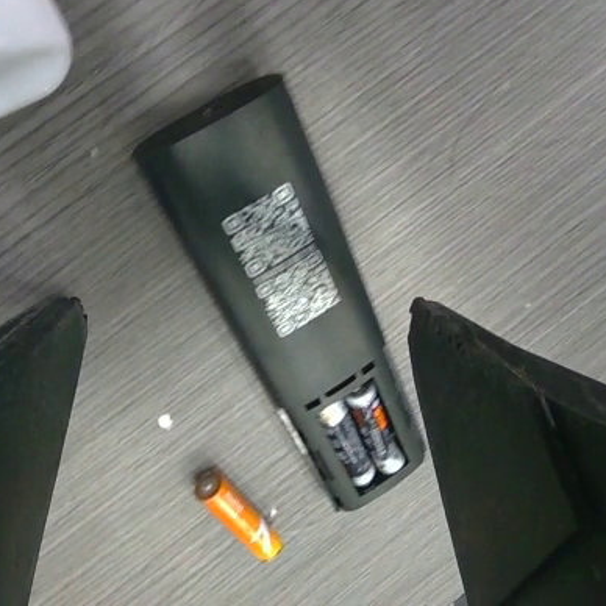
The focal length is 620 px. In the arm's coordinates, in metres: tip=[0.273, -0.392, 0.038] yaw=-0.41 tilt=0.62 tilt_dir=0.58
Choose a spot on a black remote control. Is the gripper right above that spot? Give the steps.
Black remote control: pixel (255, 245)
Spot straight below the gripper: (234, 296)
Error right in the picture ≈ 0.005 m
Error up in the picture ≈ 0.013 m
Picture right, in the arm's axes = (cos(yaw), sin(yaw)) = (cos(-0.41), sin(-0.41)) = (0.917, -0.399)
Picture up, in the arm's axes = (-sin(yaw), cos(yaw)) = (0.399, 0.917)
Move = error right × picture right + error up × picture up = 0.005 × (0.917, -0.399) + 0.013 × (0.399, 0.917) = (0.010, 0.010) m
Goal = tip + move = (0.273, -0.392) + (0.010, 0.010) = (0.283, -0.382) m
Distance to move = √(0.010² + 0.010²) = 0.014 m
Lined up (within 0.02 m)? 0.014 < 0.02, so yes
